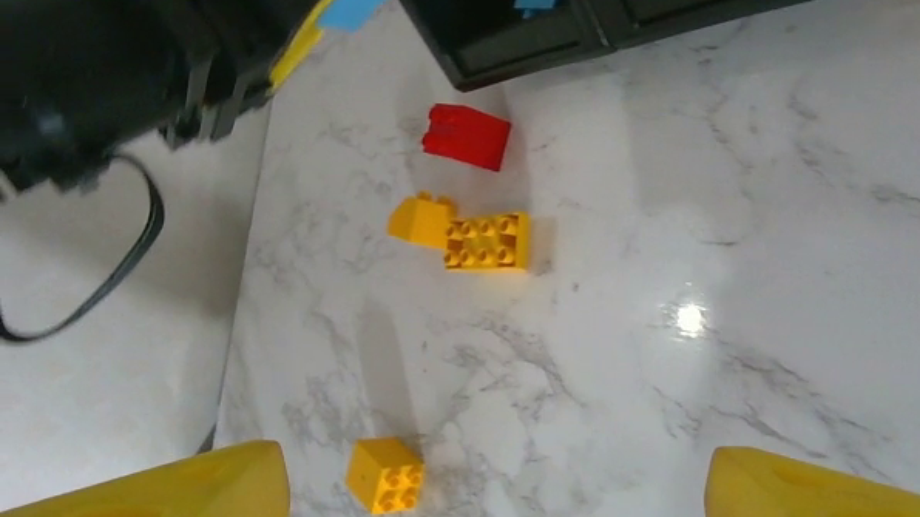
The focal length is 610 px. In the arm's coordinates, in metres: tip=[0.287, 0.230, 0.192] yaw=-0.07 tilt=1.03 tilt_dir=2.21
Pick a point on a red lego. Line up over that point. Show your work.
Red lego: at (466, 136)
Spot straight below the gripper: (880, 440)
Gap right in the image ≈ -0.181 m
Gap up in the image ≈ 0.167 m
Image right, in the arm's axes = (cos(yaw), sin(yaw)) = (cos(-0.07), sin(-0.07)) = (0.998, -0.070)
Image up, in the arm's axes = (-sin(yaw), cos(yaw)) = (0.070, 0.998)
Move = gap right × image right + gap up × image up = -0.181 × (0.998, -0.070) + 0.167 × (0.070, 0.998) = (-0.169, 0.179) m
Target = tip + move = (0.287, 0.230) + (-0.169, 0.179) = (0.118, 0.409) m
Length of the move = √((-0.169)² + 0.179²) = 0.246 m
Lined up before the move (within 0.02 m)? 0.246 ≥ 0.02, so no
